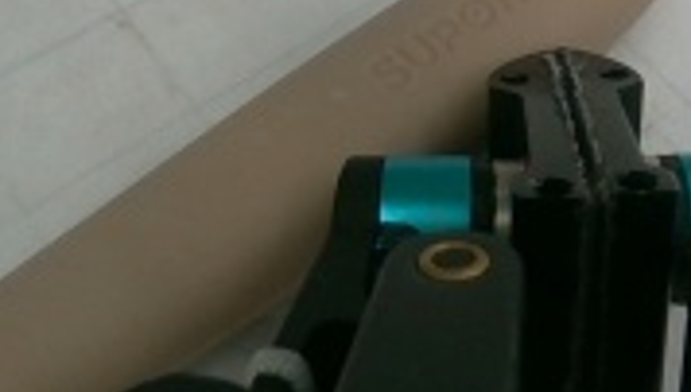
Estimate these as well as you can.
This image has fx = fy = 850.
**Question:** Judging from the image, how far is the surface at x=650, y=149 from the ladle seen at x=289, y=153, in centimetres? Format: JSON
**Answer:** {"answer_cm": 5.1}

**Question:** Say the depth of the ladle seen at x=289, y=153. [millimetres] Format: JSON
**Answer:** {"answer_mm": 88}

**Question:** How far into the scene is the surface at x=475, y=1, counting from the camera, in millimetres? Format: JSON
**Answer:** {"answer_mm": 91}

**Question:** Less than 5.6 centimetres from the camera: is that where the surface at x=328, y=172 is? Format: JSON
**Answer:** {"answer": false}

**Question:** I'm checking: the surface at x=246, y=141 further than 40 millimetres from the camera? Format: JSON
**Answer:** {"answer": true}

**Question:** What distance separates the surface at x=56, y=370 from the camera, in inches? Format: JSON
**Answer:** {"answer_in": 3.2}

